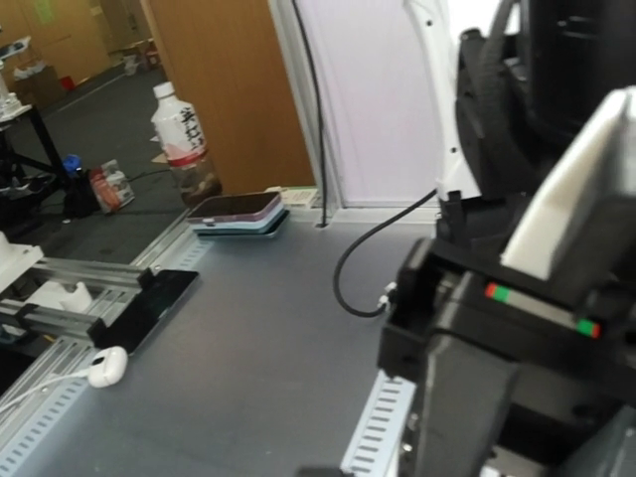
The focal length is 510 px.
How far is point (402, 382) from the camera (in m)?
0.467
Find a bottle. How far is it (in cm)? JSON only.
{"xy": [180, 133], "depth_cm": 81.1}
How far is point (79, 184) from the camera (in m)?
3.040
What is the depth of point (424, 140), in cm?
67.3
